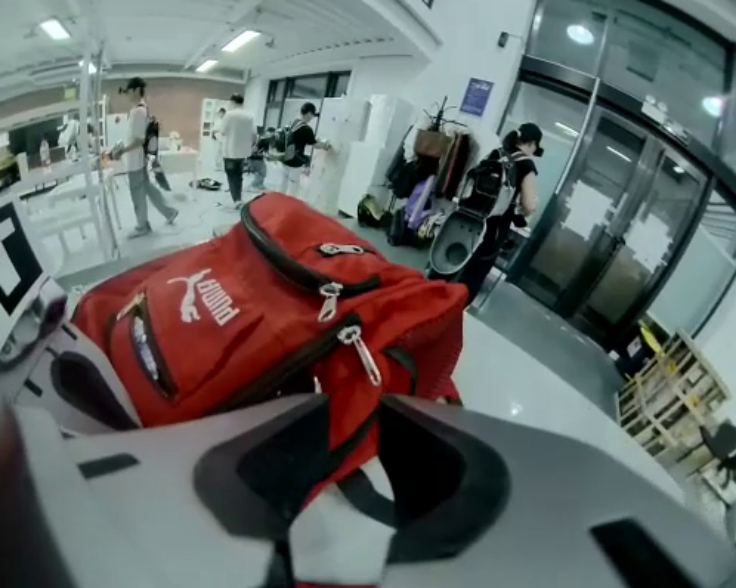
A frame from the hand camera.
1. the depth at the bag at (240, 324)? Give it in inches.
About 6.5in.
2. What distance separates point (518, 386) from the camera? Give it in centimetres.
About 32.5cm.
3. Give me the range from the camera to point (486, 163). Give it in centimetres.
About 117.8cm.
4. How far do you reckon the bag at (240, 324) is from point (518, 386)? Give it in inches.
About 16.2in.
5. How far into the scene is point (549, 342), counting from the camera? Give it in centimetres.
About 185.9cm.
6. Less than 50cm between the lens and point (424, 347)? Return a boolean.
True
